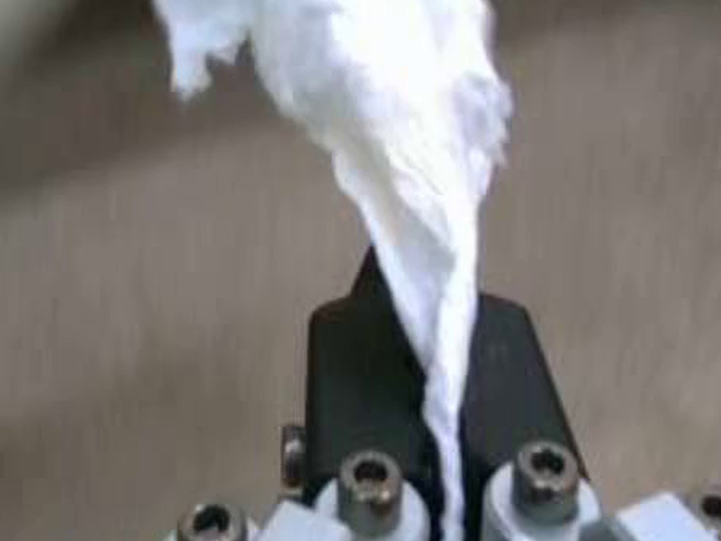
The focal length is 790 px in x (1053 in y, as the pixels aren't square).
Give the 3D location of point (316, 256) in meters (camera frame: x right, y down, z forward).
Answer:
(-0.034, -0.008, 0.606)

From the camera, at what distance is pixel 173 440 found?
495mm

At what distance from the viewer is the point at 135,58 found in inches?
29.60

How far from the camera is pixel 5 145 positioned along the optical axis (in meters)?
0.66

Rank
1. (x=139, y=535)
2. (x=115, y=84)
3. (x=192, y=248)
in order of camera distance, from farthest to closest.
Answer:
(x=115, y=84) > (x=192, y=248) > (x=139, y=535)

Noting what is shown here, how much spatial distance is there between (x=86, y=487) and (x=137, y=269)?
150 millimetres

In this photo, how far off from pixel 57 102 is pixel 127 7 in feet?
0.48

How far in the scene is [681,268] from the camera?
632mm

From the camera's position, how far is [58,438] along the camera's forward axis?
1.605 ft

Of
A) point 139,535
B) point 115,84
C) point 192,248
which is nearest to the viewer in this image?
point 139,535

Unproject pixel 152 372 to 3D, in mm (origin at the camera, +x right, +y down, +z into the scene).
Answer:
(-141, 52, 526)

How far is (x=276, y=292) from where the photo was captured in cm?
57.9

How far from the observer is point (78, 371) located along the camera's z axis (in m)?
0.52

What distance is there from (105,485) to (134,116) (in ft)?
1.00

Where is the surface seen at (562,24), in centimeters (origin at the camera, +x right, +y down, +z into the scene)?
(21.7, -19.8, 85.1)

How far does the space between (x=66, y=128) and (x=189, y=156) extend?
113mm

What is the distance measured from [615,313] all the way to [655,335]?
0.101ft

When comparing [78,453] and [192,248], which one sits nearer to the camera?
[78,453]

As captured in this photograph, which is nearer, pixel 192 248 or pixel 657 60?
pixel 192 248

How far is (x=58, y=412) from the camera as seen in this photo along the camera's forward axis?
1.642 ft

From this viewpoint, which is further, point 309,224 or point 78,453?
point 309,224

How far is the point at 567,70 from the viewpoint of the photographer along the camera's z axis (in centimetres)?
79.8

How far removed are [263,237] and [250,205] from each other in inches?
1.30
